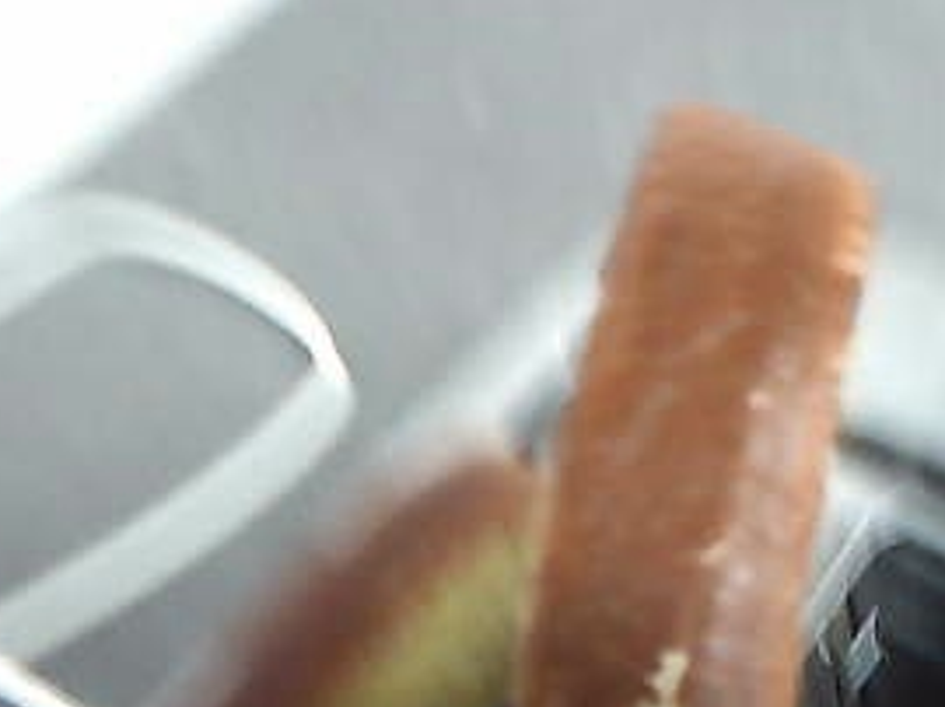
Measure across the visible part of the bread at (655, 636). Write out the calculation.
Physical span ~ 1.4 cm
Opposite edges: (528, 617), (798, 659)
Apparent span = sqrt((798 - 528)**2 + (659 - 617)**2) = 273 px
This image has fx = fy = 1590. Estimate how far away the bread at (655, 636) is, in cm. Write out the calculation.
Depth = focal length * physical span / apparent span = 1590 * 1.4 / 273 = 8.2 cm
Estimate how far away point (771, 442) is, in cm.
8.2
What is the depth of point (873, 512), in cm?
27.0
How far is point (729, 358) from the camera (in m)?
0.08
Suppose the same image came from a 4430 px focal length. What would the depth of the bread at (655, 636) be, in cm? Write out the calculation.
Depth = focal length * physical span / apparent span = 4430 * 1.4 / 273 = 22.7 cm
